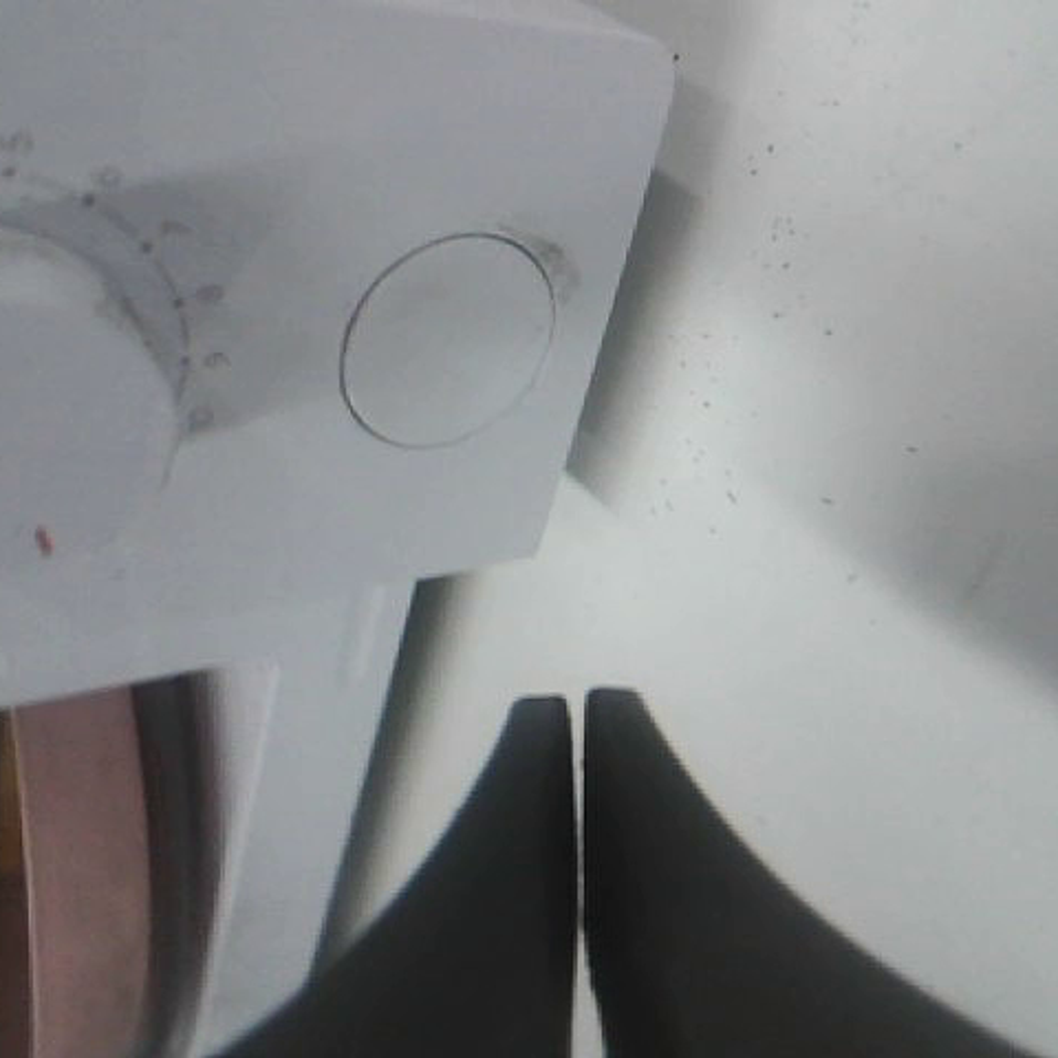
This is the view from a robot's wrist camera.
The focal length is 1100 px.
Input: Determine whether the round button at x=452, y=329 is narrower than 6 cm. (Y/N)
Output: Y
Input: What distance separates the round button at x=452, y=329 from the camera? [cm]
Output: About 16.1 cm
